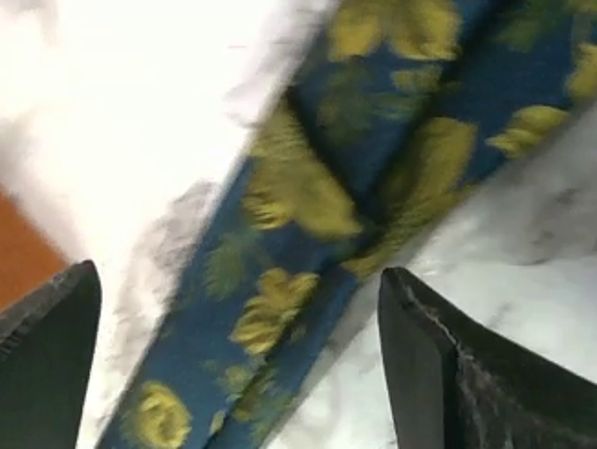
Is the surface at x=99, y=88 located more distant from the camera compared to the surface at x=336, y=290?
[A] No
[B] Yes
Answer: B
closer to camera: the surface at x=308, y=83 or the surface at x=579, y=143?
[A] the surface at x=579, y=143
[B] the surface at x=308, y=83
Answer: A
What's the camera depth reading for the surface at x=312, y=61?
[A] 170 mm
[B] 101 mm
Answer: A
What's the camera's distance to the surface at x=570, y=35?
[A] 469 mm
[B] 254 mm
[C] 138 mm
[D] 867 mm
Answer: C
